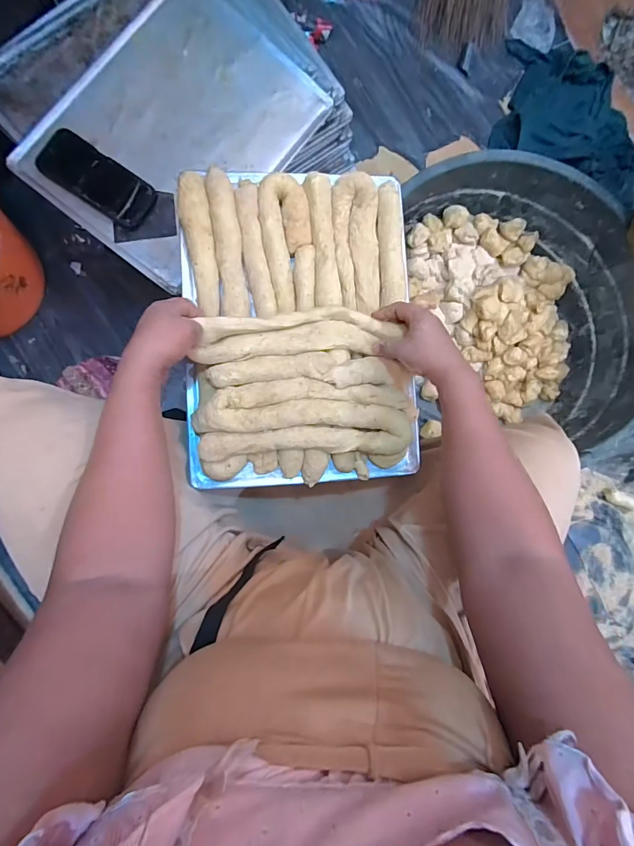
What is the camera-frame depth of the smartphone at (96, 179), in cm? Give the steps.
Opposite edges: (45, 145), (148, 215)
Real span across the view ≈ 19.7 cm
Apparent span = sqrt((148 - 45)^2 + (215 - 145)^2) = 125 px
Focal length ≈ 380 px
Depth = focal length * real span / apparent span = 380 * 19.7 / 125 = 59.9 cm
